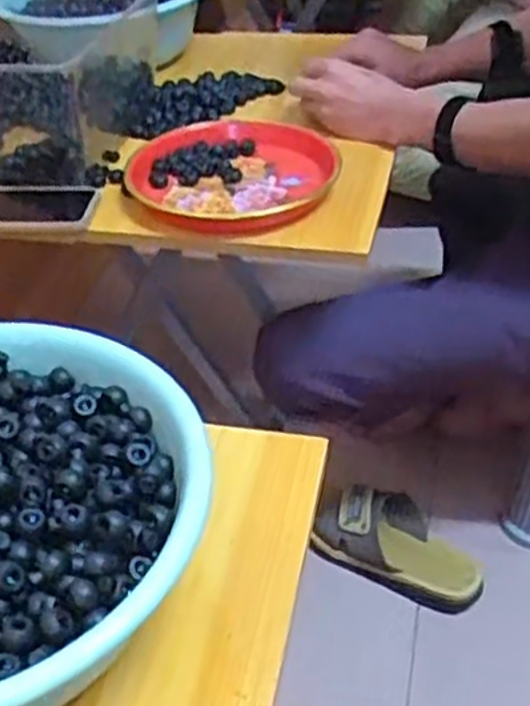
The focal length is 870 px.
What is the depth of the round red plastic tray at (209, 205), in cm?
90.7
